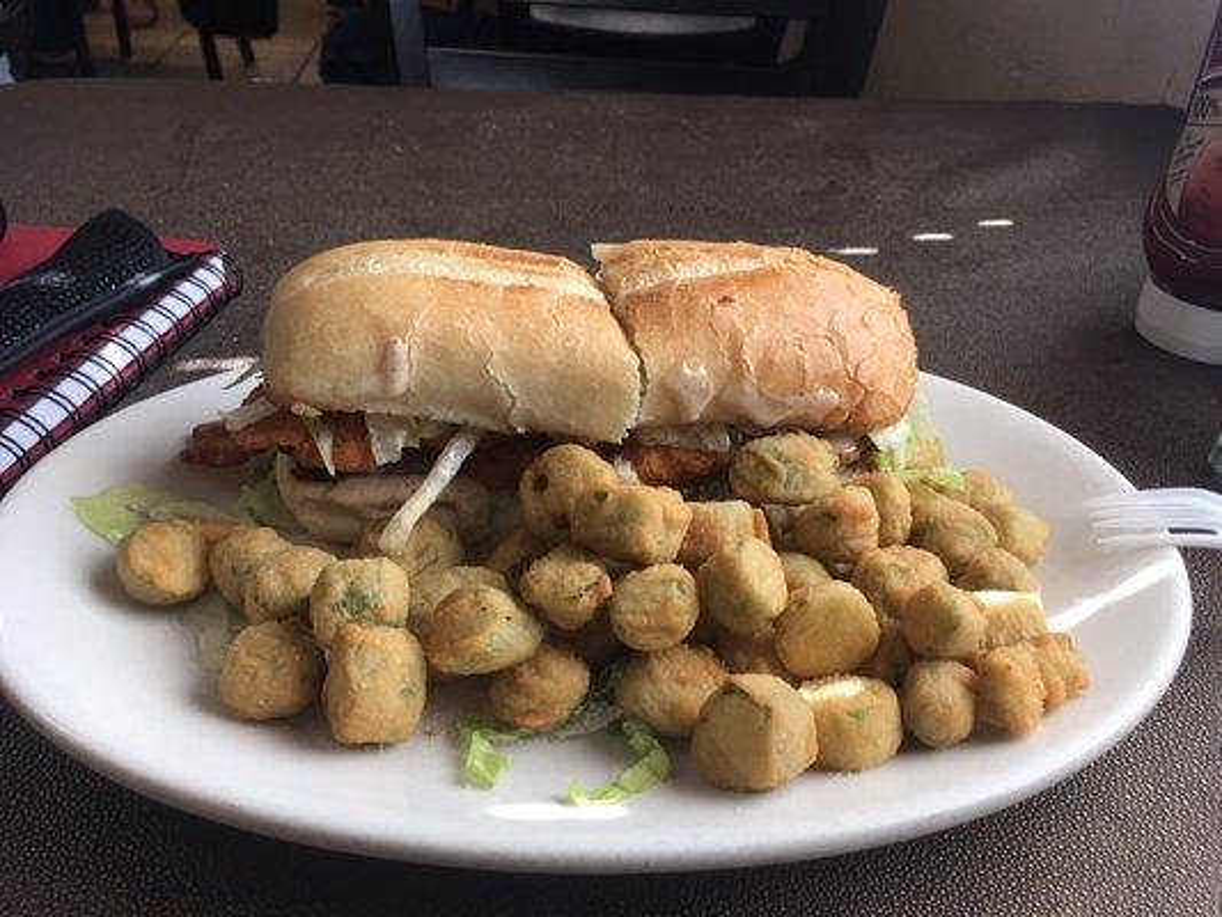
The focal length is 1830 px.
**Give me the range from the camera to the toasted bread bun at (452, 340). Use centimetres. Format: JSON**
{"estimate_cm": 46.4}

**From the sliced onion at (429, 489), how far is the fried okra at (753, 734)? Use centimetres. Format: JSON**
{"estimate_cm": 12.2}

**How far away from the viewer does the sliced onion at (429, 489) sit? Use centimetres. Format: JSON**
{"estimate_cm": 45.8}

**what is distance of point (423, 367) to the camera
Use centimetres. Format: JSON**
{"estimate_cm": 46.4}

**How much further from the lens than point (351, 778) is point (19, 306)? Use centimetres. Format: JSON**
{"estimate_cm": 12.6}

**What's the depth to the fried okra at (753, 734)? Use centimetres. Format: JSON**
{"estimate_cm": 37.4}

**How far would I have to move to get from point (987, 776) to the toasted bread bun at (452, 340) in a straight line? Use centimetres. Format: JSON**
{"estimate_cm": 17.3}

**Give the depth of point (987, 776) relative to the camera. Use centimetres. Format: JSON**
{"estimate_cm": 38.5}

